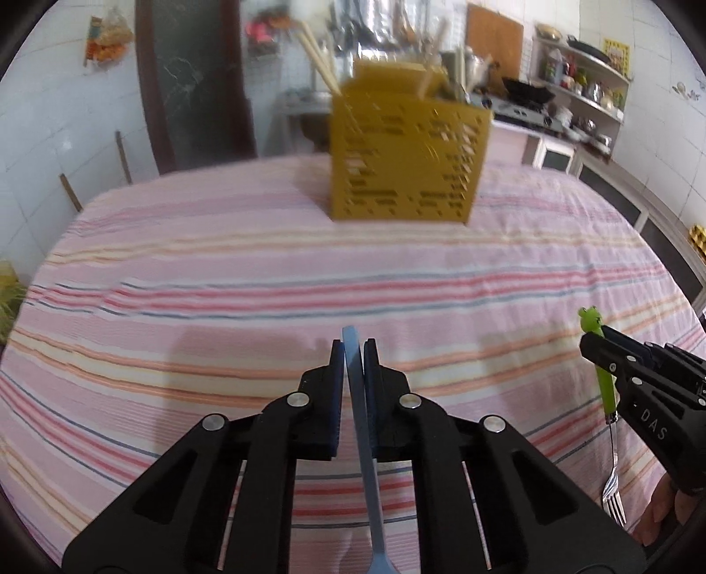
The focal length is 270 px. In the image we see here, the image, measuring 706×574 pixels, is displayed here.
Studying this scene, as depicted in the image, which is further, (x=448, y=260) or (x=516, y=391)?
(x=448, y=260)

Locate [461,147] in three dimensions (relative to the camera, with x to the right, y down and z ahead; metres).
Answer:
(0.103, -0.126, 0.221)

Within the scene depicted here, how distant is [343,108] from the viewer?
19.2 cm

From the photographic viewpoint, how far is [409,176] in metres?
0.241

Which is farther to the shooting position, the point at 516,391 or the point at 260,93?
the point at 260,93

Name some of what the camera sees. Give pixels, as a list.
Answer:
- utensil (360, 420)

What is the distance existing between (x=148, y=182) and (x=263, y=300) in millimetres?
368

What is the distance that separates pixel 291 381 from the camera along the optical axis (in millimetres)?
152

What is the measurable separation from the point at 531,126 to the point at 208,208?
1.369m

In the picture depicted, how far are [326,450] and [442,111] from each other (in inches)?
9.75

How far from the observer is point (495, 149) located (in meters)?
1.024

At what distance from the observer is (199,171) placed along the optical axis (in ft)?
1.184

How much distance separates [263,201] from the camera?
11.40 inches

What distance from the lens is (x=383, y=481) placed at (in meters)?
0.112

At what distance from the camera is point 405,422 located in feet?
0.230

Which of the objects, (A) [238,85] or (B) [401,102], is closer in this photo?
(B) [401,102]

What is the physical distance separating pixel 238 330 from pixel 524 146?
144.0 cm

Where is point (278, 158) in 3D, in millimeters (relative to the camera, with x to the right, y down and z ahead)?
(-115, -190, 381)
